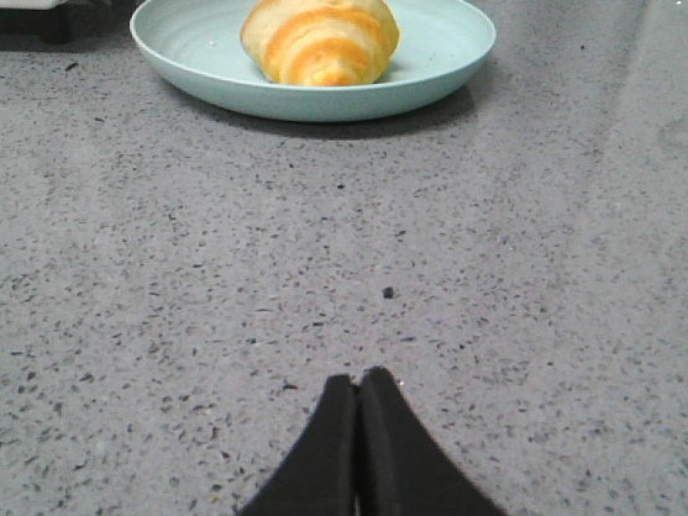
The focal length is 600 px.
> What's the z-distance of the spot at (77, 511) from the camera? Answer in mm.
141
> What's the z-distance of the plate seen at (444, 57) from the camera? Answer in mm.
369
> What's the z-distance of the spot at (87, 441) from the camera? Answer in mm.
156
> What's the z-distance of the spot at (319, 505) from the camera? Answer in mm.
72
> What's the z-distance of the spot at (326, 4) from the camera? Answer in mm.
308
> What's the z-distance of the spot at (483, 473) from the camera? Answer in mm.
151
